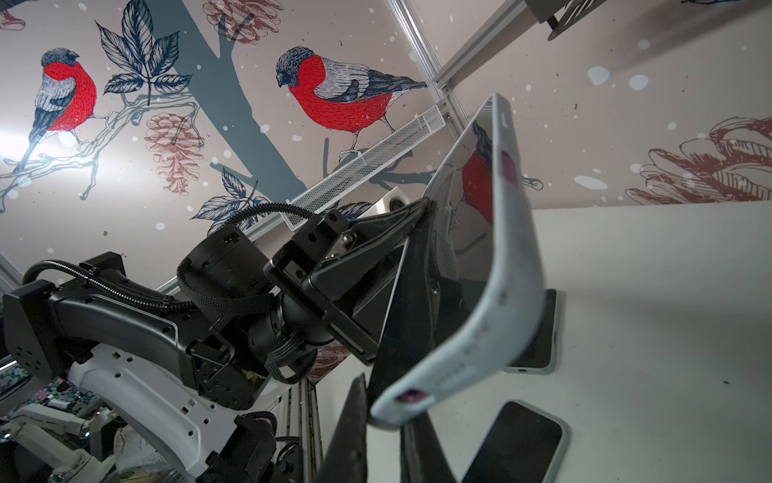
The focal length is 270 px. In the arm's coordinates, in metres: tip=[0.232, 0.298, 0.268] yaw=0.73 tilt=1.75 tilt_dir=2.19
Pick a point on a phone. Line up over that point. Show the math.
Phone: at (521, 451)
Where the gripper would land: below the picture
Gap right in the picture ~ 0.019 m
Gap up in the picture ~ 0.150 m
Picture right, in the arm's axes = (cos(yaw), sin(yaw)) = (cos(0.73), sin(0.73)) = (0.745, 0.667)
Picture up, in the arm's axes = (-sin(yaw), cos(yaw)) = (-0.667, 0.745)
Move = gap right * picture right + gap up * picture up = 0.019 * (0.745, 0.667) + 0.150 * (-0.667, 0.745) = (-0.086, 0.124) m
Goal = tip + move = (0.232, 0.298) + (-0.086, 0.124) = (0.146, 0.422) m
Length of the move = sqrt((-0.086)**2 + 0.124**2) = 0.151 m
Already lined up (within 0.02 m)? 0.151 >= 0.02, so no
